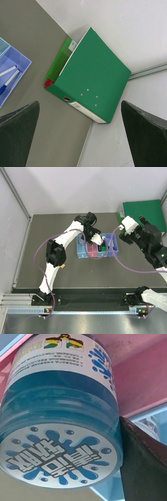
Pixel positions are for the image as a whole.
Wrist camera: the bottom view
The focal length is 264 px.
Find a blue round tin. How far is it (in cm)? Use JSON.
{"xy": [57, 406], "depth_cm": 10.8}
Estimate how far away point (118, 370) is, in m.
0.206
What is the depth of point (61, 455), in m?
0.118
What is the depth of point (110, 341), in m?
0.204
